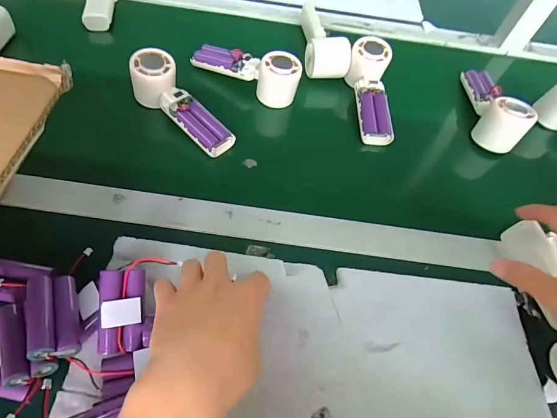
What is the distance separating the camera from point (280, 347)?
315 mm

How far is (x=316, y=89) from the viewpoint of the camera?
56.7 cm

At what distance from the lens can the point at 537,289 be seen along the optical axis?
0.28 m

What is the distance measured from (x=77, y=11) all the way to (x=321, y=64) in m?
0.41

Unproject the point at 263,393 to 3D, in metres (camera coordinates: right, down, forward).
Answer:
(-0.013, 0.152, 0.294)

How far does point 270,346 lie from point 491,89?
0.50 meters

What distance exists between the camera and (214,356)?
199mm

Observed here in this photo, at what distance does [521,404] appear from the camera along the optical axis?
0.32 metres

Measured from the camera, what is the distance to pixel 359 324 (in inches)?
13.37

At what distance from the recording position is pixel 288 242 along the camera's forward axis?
386 mm

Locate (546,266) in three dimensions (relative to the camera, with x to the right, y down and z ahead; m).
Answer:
(0.255, 0.055, 0.363)

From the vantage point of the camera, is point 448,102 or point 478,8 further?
point 478,8

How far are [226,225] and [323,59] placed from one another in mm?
298

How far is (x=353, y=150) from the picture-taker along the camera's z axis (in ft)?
1.68

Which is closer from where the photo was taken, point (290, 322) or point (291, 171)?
point (290, 322)

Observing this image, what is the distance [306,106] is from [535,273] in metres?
0.39

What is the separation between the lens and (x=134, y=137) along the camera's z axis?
1.464 ft

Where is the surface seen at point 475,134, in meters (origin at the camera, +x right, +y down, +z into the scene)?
(0.272, -0.104, 0.519)

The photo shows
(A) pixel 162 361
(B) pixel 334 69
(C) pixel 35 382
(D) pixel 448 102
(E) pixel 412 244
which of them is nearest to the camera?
(A) pixel 162 361

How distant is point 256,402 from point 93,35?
583 mm

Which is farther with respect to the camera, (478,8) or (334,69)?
(478,8)

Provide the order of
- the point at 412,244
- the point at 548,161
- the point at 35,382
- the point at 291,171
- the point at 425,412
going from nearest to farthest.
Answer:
the point at 35,382
the point at 425,412
the point at 412,244
the point at 291,171
the point at 548,161

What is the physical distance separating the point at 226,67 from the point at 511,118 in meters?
0.38
